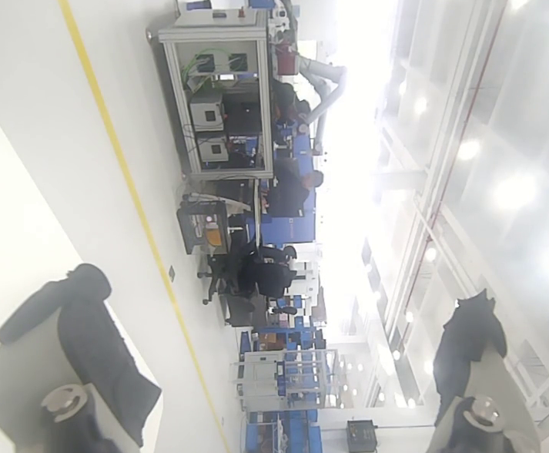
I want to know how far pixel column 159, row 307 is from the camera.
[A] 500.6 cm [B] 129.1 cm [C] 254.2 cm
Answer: C
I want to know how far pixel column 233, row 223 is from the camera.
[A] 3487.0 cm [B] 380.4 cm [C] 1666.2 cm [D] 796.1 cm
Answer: B
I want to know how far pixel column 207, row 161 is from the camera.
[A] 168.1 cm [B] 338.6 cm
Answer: B
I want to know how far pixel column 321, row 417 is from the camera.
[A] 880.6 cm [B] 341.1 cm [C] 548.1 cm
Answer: C
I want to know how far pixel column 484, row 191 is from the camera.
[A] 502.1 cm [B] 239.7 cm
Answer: A
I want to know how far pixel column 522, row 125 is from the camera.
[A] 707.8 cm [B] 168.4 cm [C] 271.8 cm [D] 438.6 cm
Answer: D
